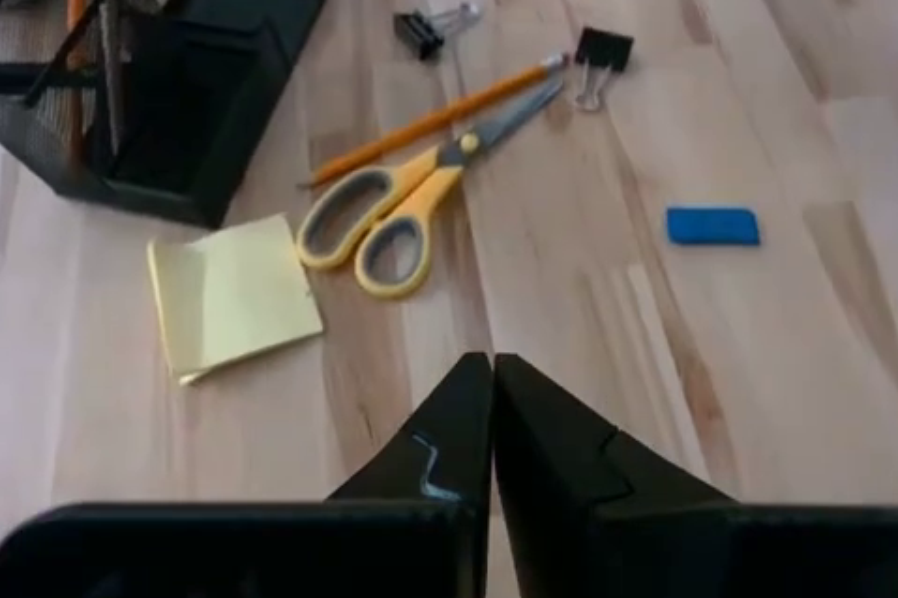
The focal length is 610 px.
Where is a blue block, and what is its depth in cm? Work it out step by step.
Pixel: (711, 227)
Endpoints: (664, 224), (757, 226)
Apparent span = sqrt((757 - 664)^2 + (226 - 224)^2) = 93 px
Physical span: about 5.1 cm
Depth = focal length * physical span / apparent span = 610 * 5.1 / 93 = 33.5 cm
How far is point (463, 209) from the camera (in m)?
0.346
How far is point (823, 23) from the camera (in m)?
0.393
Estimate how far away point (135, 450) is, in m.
0.296
